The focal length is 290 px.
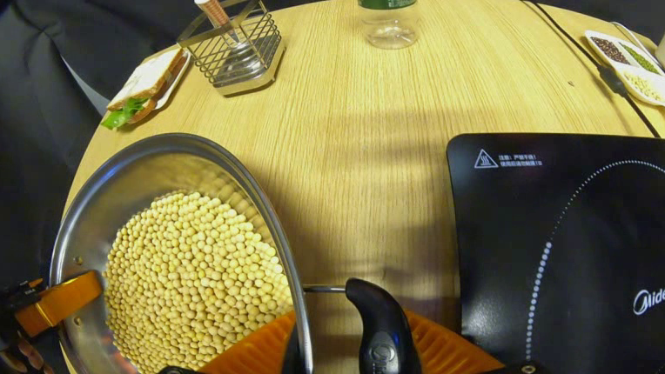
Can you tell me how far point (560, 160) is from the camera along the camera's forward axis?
0.125 m

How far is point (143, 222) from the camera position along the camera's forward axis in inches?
7.65

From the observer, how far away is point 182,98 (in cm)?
29.6

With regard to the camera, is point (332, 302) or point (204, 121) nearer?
point (332, 302)

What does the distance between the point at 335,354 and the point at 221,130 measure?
0.780 feet

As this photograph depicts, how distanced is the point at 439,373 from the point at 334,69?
277 mm

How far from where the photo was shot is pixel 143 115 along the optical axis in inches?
11.21

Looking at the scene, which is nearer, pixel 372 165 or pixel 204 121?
pixel 372 165

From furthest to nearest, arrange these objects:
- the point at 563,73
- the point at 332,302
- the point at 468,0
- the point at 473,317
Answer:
the point at 468,0 > the point at 563,73 > the point at 332,302 > the point at 473,317

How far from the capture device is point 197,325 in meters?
0.155

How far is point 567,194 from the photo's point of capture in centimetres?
11.5

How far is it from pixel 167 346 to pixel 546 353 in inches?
9.73

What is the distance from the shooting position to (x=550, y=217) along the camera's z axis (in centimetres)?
11.3

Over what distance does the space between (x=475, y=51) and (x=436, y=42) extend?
0.044 metres

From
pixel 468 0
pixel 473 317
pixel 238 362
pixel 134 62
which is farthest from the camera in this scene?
pixel 134 62

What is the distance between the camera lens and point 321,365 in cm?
14.3

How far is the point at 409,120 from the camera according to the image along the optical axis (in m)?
0.206

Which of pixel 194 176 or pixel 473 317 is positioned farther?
pixel 194 176

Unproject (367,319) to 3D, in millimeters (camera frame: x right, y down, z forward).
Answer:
(14, 64, 104)

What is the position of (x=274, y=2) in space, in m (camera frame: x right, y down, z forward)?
(-0.111, -0.381, 0.390)

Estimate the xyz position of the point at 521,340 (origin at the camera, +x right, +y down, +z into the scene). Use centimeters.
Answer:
(9.0, 8.4, 9.0)

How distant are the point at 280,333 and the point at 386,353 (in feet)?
0.162

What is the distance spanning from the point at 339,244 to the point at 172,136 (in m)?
0.134
